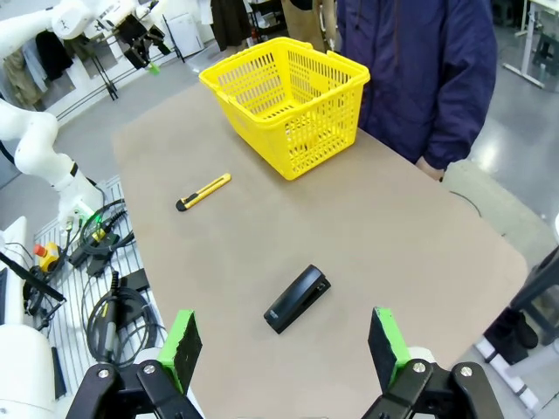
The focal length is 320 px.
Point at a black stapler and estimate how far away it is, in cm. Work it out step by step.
Pixel: (311, 284)
Edge pixels: (269, 323), (323, 273)
Apparent size = sqrt((323 - 269)^2 + (323 - 273)^2) = 74 px
Real size ≈ 11.3 cm
Depth = focal length * real size / apparent size = 320 * 11.3 / 74 = 48.9 cm
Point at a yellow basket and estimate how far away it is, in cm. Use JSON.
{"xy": [290, 96], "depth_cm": 85.3}
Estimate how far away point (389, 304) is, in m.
0.473
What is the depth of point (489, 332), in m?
1.105
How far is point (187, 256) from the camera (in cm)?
62.0
